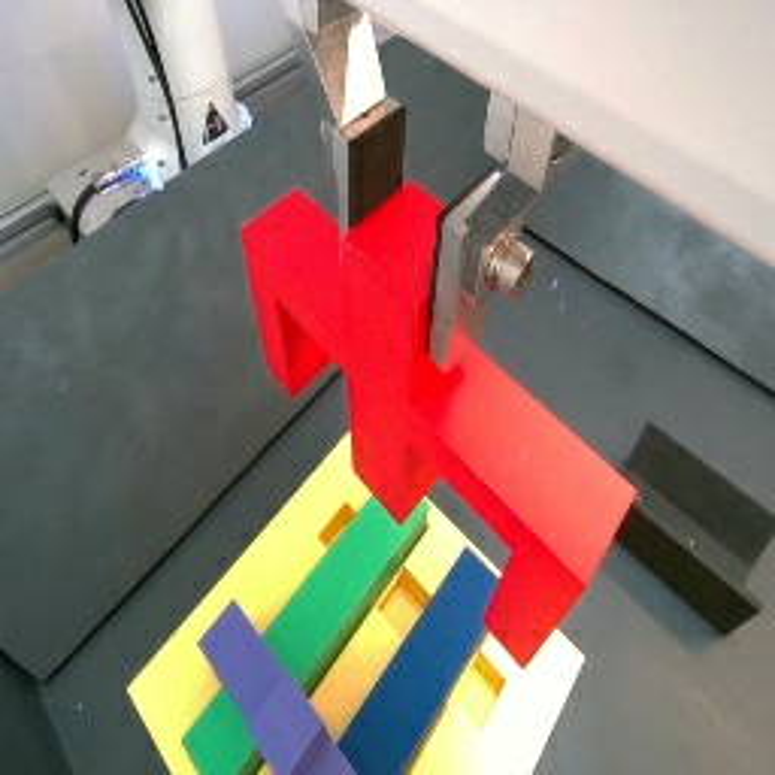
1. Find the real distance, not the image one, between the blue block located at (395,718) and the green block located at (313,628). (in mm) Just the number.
69
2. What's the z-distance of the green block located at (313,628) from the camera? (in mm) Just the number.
321
